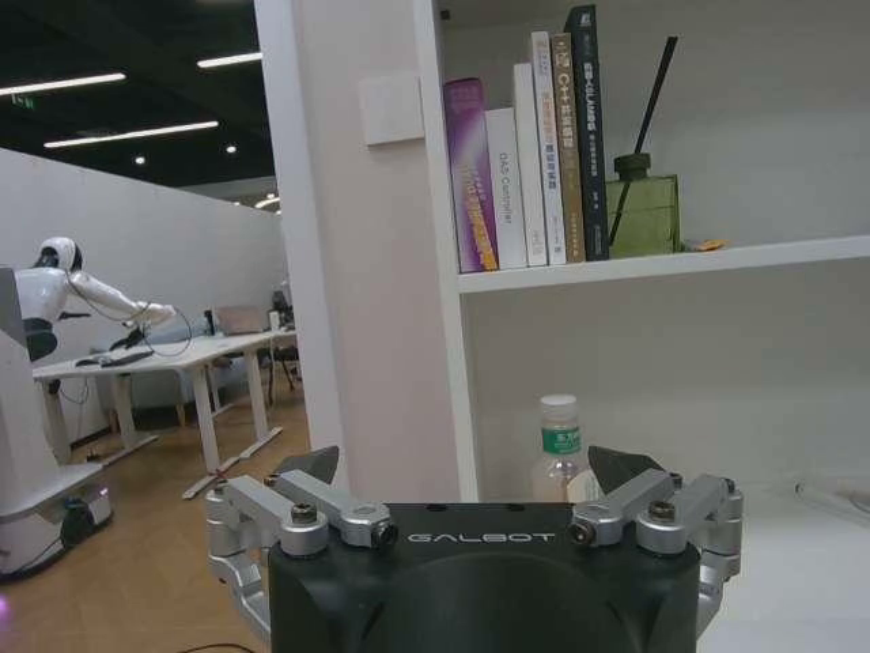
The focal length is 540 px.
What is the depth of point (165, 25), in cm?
511.5
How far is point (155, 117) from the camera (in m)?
5.994
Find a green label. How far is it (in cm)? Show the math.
Pixel: (560, 441)
Endpoints: (543, 442), (580, 440)
Apparent span = √((580 - 543)² + (442 - 440)²) = 37 px
Real span ≈ 3.9 cm
Distance from the camera = focal length × real span / apparent span = 540 × 3.9 / 37 = 56.9 cm
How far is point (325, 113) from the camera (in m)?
0.768
